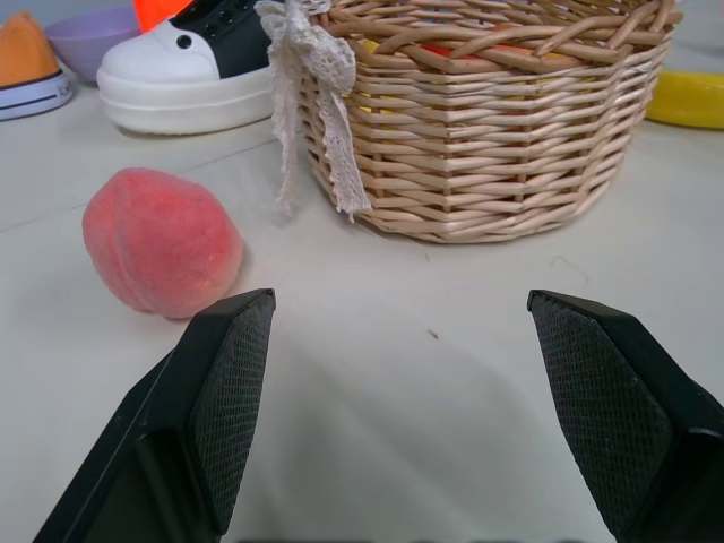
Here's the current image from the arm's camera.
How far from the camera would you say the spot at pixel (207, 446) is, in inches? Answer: About 2.5 in.
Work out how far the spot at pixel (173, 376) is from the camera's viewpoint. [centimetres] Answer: About 6.6 cm.
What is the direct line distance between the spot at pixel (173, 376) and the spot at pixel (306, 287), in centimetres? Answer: About 14.9 cm.
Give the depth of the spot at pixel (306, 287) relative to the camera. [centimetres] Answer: About 21.5 cm.
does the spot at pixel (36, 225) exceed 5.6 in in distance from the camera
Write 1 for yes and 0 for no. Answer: 1
